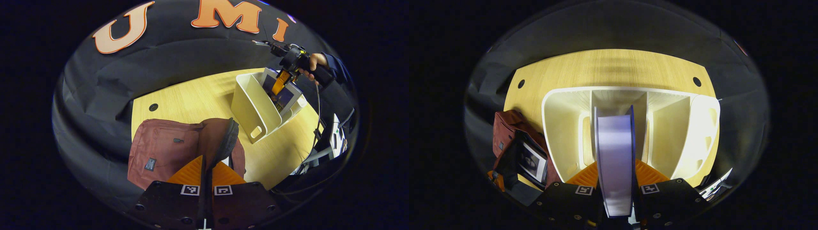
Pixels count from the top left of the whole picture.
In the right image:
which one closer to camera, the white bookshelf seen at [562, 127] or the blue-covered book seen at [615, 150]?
That would be the blue-covered book.
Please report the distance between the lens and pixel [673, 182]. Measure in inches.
Roughly 2.4 in.
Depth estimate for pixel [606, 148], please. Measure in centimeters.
The depth is 9.4 cm.
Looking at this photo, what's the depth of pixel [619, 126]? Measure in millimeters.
98 mm from the camera.
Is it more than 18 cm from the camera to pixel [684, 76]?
yes
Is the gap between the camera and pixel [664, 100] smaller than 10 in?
yes
